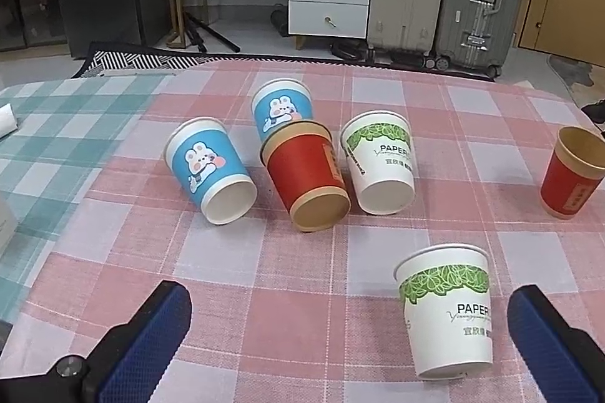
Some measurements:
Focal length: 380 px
Q: i want the red cup at x=578, y=161 where the white cup at x=377, y=145 is. how far left/right, up/down and forward/back in camera terms? (Unit: mm) Positive means right and down and forward. Format: JSON
A: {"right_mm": -202, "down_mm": -15, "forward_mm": 28}
Q: Is the white cup at x=377, y=145 too wide for the robot's fingers, which open to 30 millimetres? Format: JSON
A: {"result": true}
